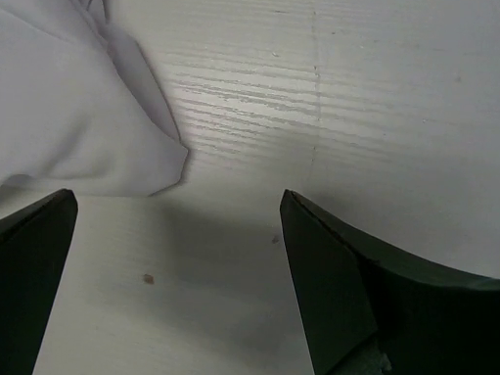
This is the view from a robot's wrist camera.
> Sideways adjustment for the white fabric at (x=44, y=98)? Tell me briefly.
Probably 6.0 cm left.
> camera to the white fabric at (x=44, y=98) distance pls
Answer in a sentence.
It's 16.9 cm away.
